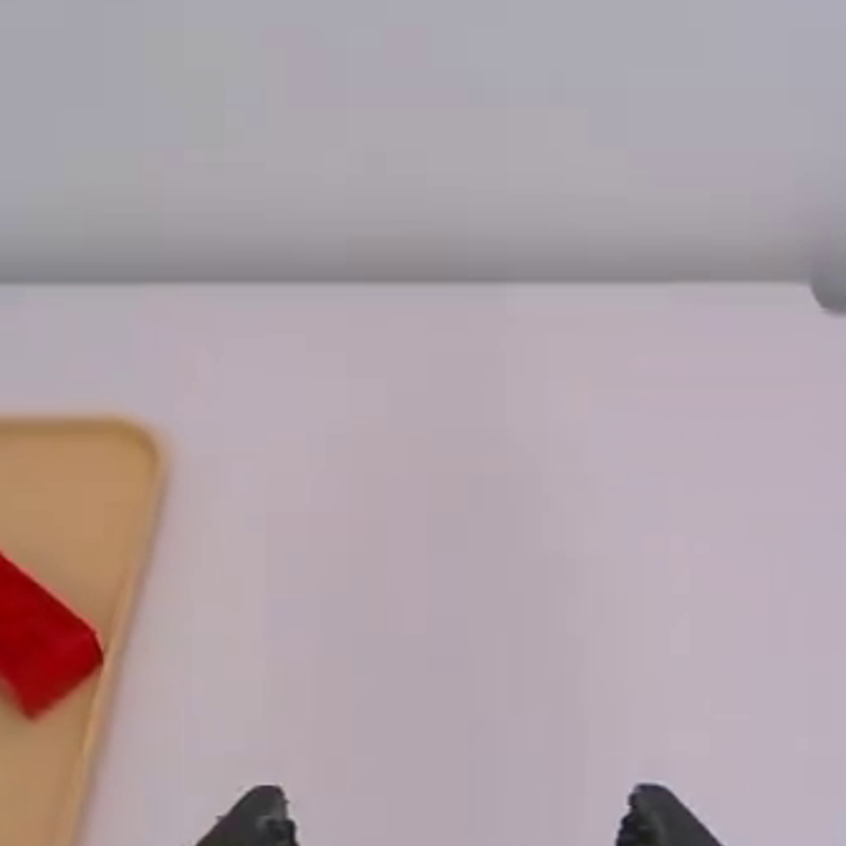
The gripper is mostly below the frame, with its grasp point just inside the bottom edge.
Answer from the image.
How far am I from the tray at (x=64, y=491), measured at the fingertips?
Approx. 35.5 centimeters.

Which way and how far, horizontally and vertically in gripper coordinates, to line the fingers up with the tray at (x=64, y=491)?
16.1 centimeters to the left; 11.1 centimeters down.

